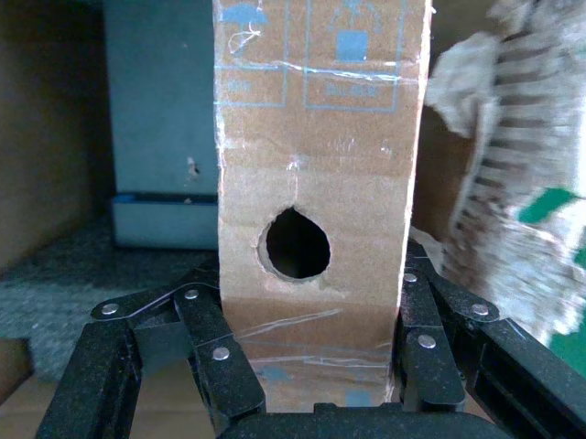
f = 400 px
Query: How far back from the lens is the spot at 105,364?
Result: about 0.087 m
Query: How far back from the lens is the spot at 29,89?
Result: about 0.309 m
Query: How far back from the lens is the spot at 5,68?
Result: about 0.291 m
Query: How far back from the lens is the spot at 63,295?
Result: about 0.285 m
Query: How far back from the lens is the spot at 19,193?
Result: about 0.310 m
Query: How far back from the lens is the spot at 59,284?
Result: about 0.287 m
